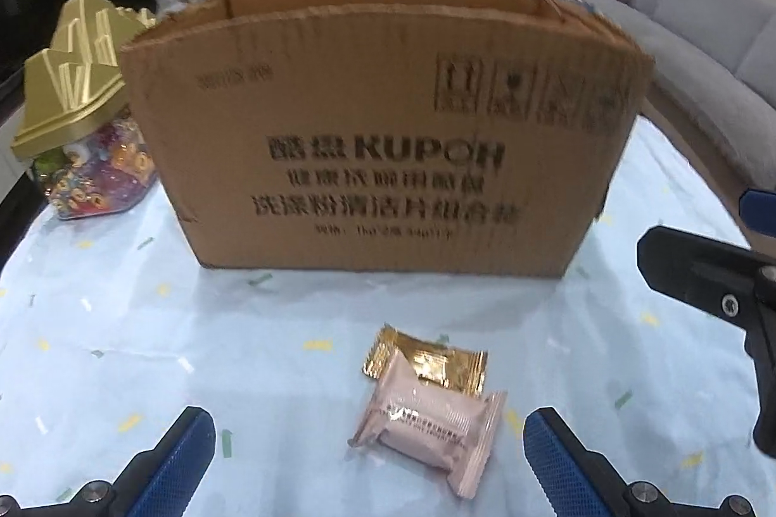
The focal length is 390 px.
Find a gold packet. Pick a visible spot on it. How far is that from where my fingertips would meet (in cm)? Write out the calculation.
Where the fingertips would meet: pixel (368, 403), depth ≈ 13.1 cm
Gold packet: pixel (428, 362), depth ≈ 19.1 cm
Forward = object depth − fingertip depth = 19.1 − 13.1 = 6.0 cm
Right of the fingertips ≈ 3.0 cm
Down from the fingertips ≈ -0.5 cm
Straight-line distance = √(forward² + right² + down²) = √(6.0² + 3.0² + (-0.5)²) = 6.7 cm
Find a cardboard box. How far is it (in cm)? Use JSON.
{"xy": [386, 138], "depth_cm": 15.4}
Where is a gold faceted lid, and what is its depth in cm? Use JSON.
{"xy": [70, 80], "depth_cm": 19.7}
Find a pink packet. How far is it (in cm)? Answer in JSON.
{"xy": [431, 436], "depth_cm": 15.2}
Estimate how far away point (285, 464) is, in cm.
16.9
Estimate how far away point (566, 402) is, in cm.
18.0
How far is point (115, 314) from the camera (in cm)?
22.0
